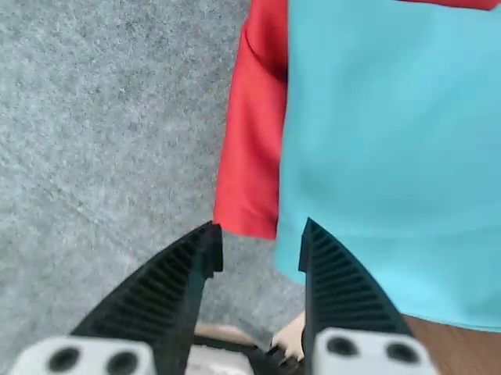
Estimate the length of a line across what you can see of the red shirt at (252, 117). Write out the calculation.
Real span ≈ 2.9 cm
Edge pixels: (227, 116), (284, 120)
Span in the image = √((284 - 227)² + (120 - 116)²) = 57 px
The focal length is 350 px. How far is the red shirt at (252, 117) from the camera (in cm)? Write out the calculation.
Depth = focal length · real span / span in the image = 350 · 2.9 / 57 = 17.8 cm
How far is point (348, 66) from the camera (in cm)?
16.7
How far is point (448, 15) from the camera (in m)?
0.163
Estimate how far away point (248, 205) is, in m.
0.197
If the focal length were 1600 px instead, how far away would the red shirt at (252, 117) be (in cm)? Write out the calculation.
Depth = focal length · real span / span in the image = 1600 · 2.9 / 57 = 81.4 cm
